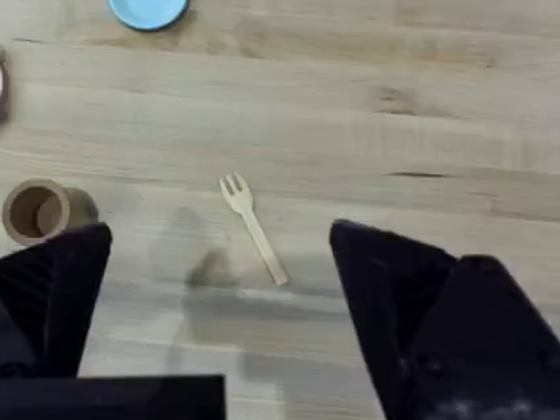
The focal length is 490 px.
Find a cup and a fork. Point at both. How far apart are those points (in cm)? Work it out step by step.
Cup: at (37, 211), depth ~ 43.3 cm
Fork: at (253, 227), depth ~ 45.0 cm
Gap across the image ~ 19.4 cm
Depth gap = 45.0 - 43.3 = 1.7 cm
Straight-line distance = sqrt(gap across the image**2 + depth gap**2) = sqrt(19.4**2 + 1.7**2) = 19.5 cm
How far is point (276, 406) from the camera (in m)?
0.430
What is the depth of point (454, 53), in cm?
47.2
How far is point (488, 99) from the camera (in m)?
0.464
